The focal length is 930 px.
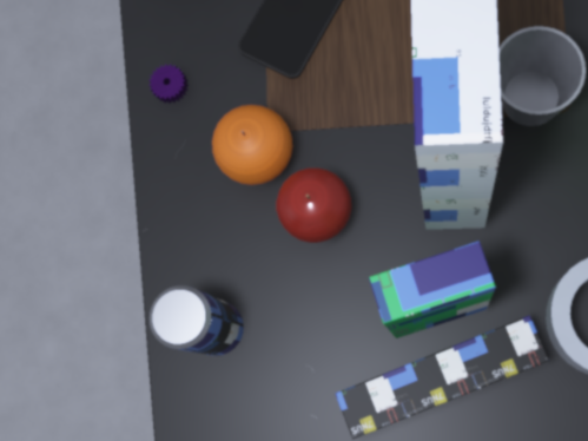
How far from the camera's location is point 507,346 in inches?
32.46

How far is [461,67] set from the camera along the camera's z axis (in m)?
0.601

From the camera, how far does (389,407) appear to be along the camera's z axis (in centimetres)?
83.1

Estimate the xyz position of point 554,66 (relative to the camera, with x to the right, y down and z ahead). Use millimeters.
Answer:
(250, -148, 876)

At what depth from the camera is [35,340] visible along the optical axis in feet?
5.424

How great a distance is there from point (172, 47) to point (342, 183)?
0.246 metres

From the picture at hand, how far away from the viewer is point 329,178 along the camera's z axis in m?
0.862

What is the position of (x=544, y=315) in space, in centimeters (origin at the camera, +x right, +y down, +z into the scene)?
(23.7, 9.0, 86.0)

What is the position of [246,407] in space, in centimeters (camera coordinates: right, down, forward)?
(-4.5, 17.9, 89.0)

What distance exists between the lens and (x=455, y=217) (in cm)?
83.3

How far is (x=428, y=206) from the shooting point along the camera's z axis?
78.7 centimetres

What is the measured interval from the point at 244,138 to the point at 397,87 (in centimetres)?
17.1

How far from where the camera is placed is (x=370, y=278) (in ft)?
2.332

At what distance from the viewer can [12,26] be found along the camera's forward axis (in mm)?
1777
